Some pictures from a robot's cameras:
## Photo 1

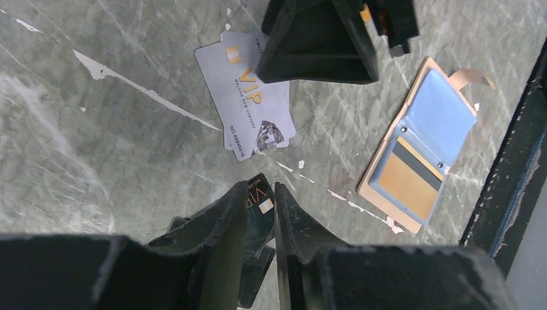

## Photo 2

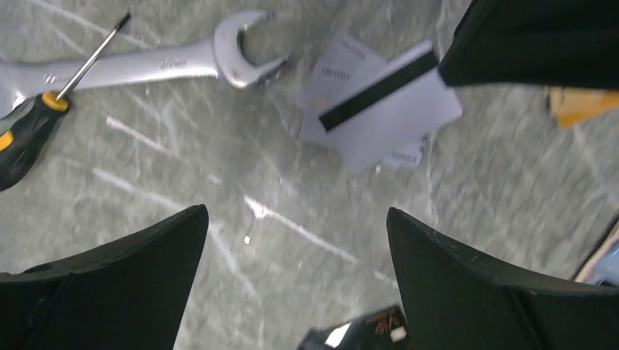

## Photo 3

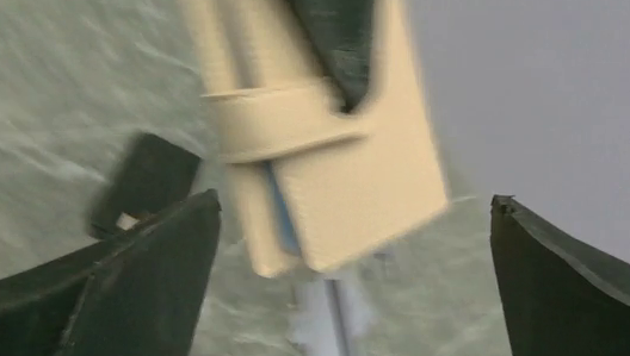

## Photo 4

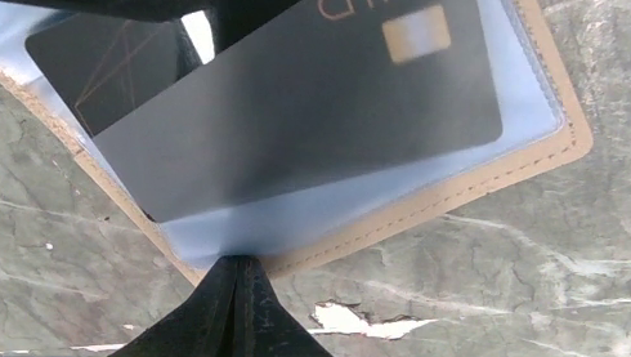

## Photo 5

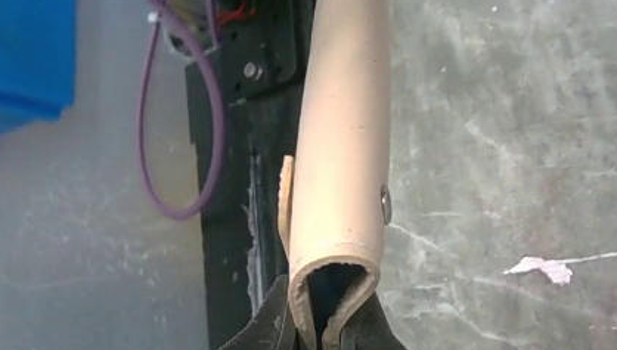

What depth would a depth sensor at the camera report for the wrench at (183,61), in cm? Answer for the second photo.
about 20.4 cm
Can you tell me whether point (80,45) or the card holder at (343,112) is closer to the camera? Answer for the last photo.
the card holder at (343,112)
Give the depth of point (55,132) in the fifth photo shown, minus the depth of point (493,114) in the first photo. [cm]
27.8 cm
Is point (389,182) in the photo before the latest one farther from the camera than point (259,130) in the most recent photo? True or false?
false
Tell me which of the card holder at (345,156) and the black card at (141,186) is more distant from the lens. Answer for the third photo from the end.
the black card
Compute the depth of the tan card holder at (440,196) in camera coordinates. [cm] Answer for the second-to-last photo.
about 13.5 cm
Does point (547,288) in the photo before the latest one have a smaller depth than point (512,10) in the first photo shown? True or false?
true
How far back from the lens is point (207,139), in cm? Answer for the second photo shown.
about 22.2 cm
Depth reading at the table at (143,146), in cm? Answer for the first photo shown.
about 19.6 cm
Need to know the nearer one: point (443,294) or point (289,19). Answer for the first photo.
point (443,294)
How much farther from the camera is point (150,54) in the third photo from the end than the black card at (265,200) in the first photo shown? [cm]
21.4 cm
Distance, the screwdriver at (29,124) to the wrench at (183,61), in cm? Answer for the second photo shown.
about 11.2 cm
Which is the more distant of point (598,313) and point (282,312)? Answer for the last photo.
point (598,313)
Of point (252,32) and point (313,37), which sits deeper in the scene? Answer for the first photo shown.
point (252,32)
